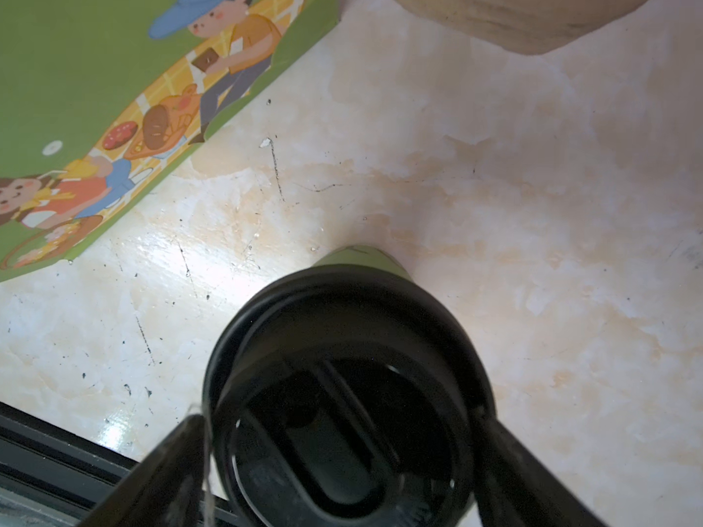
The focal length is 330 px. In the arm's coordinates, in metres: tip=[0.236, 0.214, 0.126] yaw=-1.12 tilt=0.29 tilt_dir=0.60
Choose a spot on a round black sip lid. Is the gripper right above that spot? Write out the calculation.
Round black sip lid: at (396, 386)
Where the gripper would land: (331, 427)
Error right in the picture ≈ 0.017 m
Error up in the picture ≈ 0.019 m
Picture right, in the arm's axes = (cos(yaw), sin(yaw)) = (cos(-1.12), sin(-1.12)) = (0.436, -0.900)
Picture up, in the arm's axes = (-sin(yaw), cos(yaw)) = (0.900, 0.436)
Move = error right * picture right + error up * picture up = 0.017 * (0.436, -0.900) + 0.019 * (0.900, 0.436) = (0.025, -0.007) m
Target = tip + move = (0.236, 0.214) + (0.025, -0.007) = (0.261, 0.207) m
Length of the move = sqrt(0.025^2 + (-0.007)^2) = 0.026 m
Lined up (within 0.02 m)? 0.026 >= 0.02, so no
